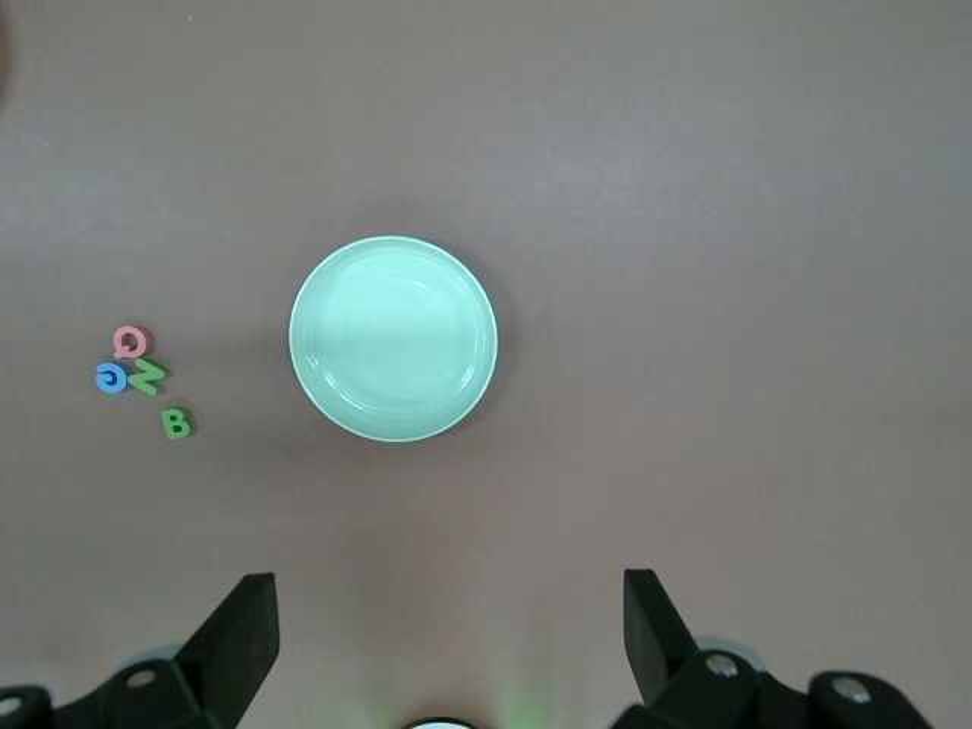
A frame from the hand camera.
Say the depth of the pale green plate @ (392, 336). Give it in cm. Roughly is fine.
Answer:
58 centimeters
With the gripper opened to 10 centimeters, will the pale green plate @ (392, 336) fit between the fingers? (yes/no)
Answer:
no
